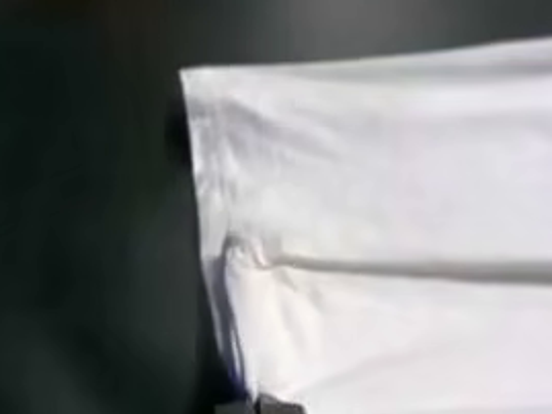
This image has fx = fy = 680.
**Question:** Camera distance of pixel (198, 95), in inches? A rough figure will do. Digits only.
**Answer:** 17

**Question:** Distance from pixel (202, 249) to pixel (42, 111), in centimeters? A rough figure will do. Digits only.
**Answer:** 19

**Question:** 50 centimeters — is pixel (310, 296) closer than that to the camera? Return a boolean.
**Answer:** True

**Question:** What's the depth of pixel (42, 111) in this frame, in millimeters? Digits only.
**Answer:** 444

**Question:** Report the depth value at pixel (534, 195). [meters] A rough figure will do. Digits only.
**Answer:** 0.36

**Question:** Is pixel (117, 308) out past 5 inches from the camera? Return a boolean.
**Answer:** True

